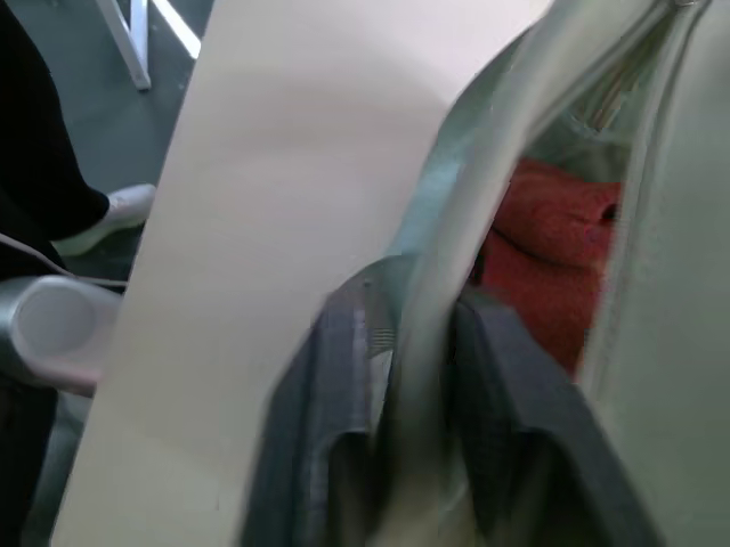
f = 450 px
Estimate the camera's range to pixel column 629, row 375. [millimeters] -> I'd say 85 millimeters.
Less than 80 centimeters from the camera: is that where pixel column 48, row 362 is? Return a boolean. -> True
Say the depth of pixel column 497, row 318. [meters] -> It's 0.073 meters away.
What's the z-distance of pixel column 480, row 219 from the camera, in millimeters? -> 81 millimeters or so.
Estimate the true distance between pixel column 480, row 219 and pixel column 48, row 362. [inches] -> About 16.6 inches, straight-line.
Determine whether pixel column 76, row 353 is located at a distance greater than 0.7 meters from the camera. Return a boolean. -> False
